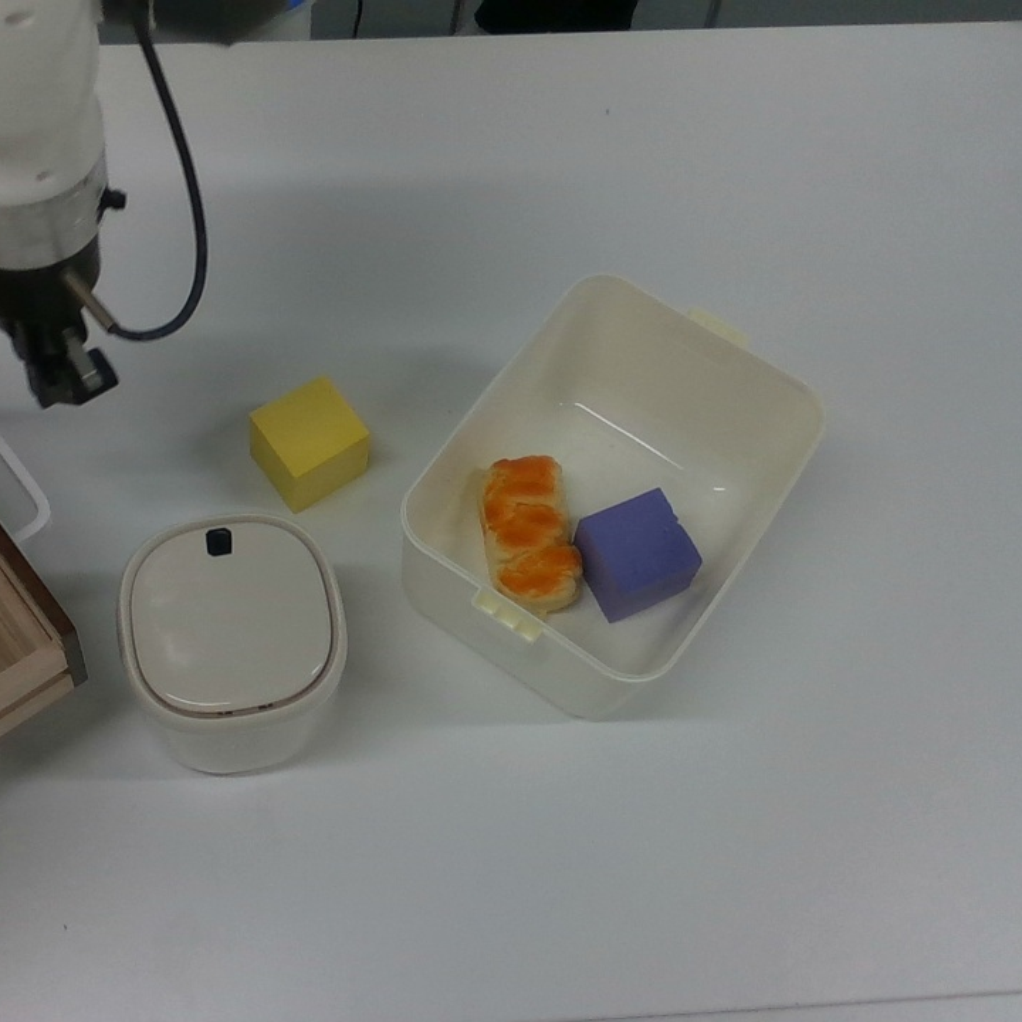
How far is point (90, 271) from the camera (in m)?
0.644
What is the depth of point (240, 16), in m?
0.560
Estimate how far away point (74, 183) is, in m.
0.565
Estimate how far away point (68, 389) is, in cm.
69.0
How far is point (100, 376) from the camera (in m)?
0.683
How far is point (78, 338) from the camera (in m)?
0.677
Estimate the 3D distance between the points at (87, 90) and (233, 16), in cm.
7.9
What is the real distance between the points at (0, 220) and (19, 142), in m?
0.050
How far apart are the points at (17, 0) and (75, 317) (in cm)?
21.7
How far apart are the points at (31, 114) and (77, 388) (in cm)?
19.3
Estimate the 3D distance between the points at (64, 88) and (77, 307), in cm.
16.1
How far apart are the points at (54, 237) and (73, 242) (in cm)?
1.3
